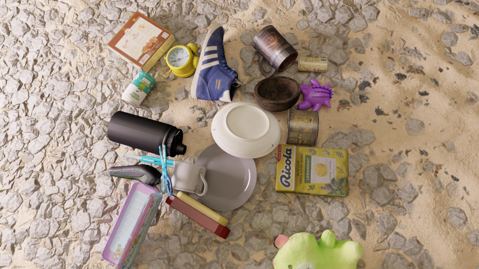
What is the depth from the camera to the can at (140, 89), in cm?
96.9
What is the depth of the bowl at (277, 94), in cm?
91.3
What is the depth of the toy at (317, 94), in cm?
91.2
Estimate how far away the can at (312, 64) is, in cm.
94.9
